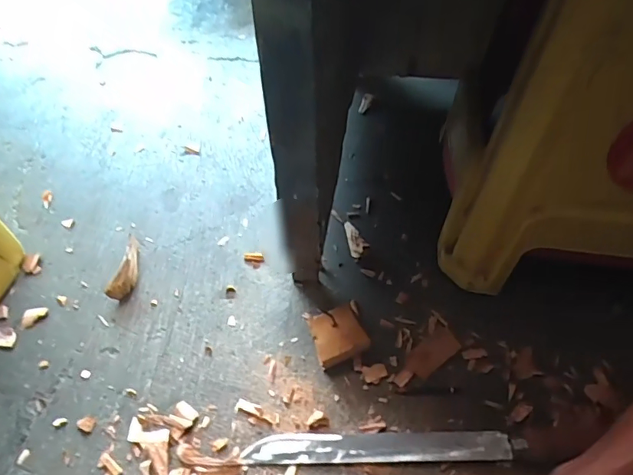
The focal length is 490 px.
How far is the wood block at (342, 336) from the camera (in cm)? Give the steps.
Opposite edges: (317, 357), (369, 339)
Real size ≈ 7.2 cm
Size in pixels = √((369 - 317)² + (357 - 339)²) = 55 px
Depth = focal length · real size / size in pixels = 490 · 7.2 / 55 = 64.1 cm
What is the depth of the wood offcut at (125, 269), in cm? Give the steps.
Opposite edges: (137, 239), (109, 298)
Real size ≈ 9.2 cm
Size in pixels = √((137 - 109)² + (298 - 239)²) = 65 px
Depth = focal length · real size / size in pixels = 490 · 9.2 / 65 = 69.4 cm
